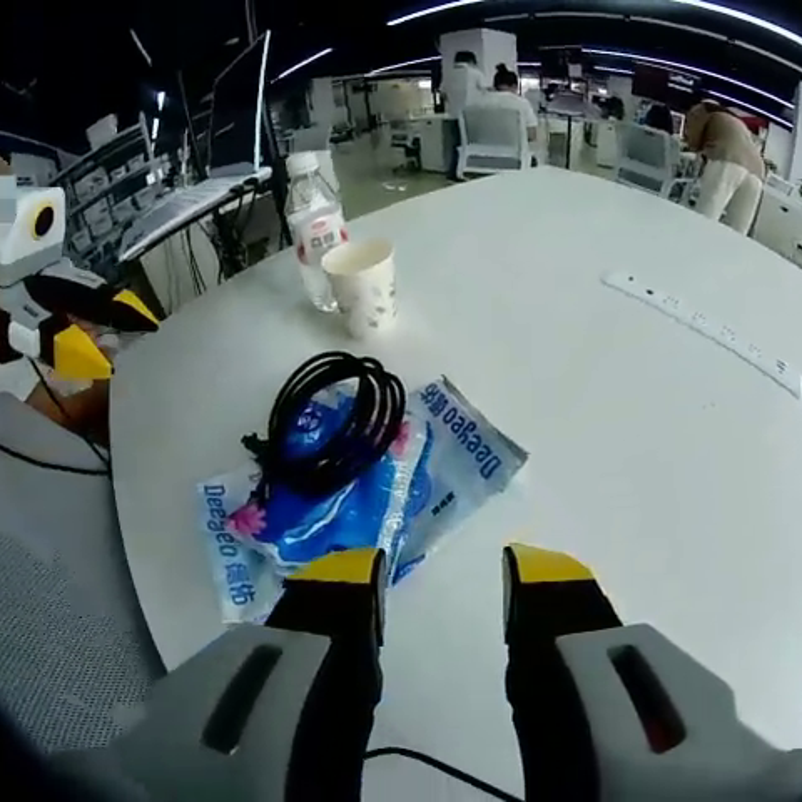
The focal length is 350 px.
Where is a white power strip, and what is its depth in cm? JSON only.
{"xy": [624, 283], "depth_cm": 38.1}
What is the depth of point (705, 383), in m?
0.26
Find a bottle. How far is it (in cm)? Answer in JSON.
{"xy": [311, 209], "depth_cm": 29.0}
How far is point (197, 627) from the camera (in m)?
0.15
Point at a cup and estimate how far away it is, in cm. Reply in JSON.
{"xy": [353, 274], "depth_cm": 27.1}
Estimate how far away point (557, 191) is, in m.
0.67
